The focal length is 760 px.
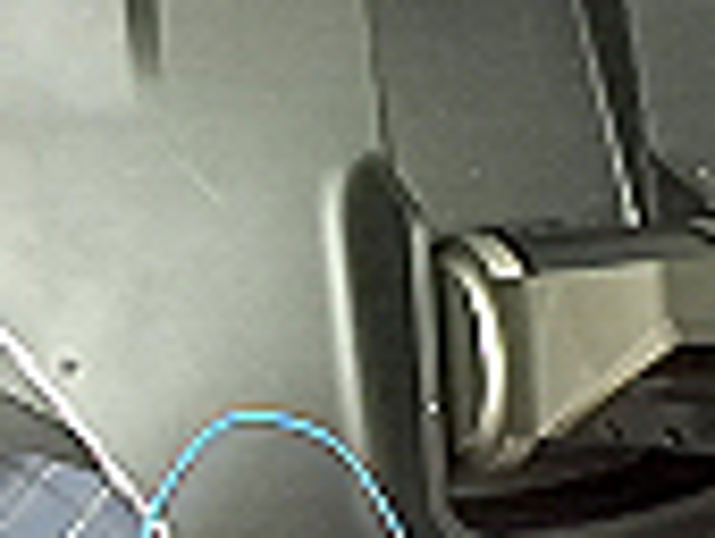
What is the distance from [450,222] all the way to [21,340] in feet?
0.827

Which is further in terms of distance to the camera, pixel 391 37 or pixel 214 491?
pixel 391 37

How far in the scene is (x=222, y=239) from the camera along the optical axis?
0.403 metres

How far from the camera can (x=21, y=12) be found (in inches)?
15.60

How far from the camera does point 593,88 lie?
21.27 inches

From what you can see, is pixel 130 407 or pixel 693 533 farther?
pixel 693 533

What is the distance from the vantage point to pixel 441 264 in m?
0.389

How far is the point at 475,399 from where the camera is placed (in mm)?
361

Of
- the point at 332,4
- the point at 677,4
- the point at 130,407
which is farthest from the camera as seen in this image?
the point at 677,4

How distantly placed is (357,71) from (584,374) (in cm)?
23.4

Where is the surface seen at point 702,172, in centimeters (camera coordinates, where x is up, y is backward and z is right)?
(6.6, -51.0, 23.7)

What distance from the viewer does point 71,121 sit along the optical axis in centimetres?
39.4

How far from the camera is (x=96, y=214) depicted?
387 millimetres

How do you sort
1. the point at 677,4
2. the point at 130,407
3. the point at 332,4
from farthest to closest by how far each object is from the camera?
the point at 677,4 → the point at 332,4 → the point at 130,407

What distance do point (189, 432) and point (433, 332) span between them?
0.133 meters

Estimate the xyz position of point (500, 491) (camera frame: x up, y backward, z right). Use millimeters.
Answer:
(-137, -452, 88)

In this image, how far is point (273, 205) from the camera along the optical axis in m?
0.415

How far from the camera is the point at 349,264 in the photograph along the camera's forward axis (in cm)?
41.5

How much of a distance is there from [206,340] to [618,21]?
14.31 inches

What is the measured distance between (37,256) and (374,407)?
185mm

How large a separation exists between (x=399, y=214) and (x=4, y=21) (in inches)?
8.73

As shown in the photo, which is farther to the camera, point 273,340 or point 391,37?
point 391,37

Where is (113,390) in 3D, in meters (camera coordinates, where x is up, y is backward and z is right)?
(-0.060, -0.372, -0.119)
